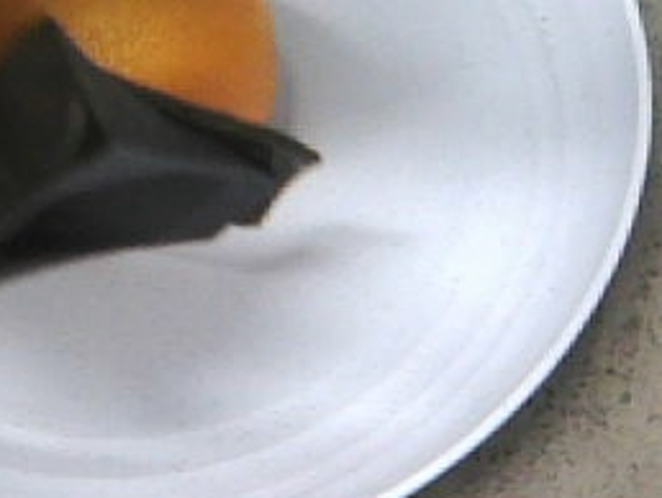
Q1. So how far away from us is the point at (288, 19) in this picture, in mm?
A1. 323mm.

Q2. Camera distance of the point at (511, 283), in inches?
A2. 10.7in.

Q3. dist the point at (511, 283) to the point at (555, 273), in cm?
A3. 1.1cm.

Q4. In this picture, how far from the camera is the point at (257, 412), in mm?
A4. 269mm.

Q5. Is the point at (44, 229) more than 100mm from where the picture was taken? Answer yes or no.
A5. Yes.

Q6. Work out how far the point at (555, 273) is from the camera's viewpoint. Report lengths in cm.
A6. 26.3cm.

